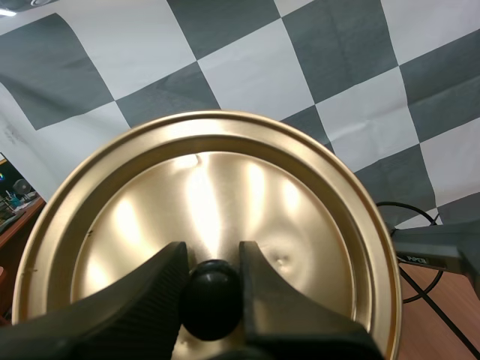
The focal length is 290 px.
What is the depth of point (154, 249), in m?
0.14
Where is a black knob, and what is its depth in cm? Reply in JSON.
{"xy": [211, 299], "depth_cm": 11.0}
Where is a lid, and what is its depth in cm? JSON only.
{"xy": [212, 180], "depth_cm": 15.0}
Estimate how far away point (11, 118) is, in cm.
50.0
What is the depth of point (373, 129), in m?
0.56
